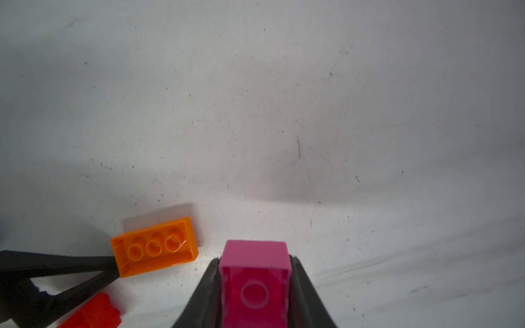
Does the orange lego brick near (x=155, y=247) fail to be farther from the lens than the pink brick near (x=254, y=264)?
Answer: no
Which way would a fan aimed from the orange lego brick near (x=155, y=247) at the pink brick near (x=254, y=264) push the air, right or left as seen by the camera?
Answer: right
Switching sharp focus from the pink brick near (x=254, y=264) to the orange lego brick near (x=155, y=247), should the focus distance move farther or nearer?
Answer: farther
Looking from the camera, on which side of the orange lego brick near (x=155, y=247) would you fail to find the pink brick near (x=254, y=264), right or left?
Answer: left
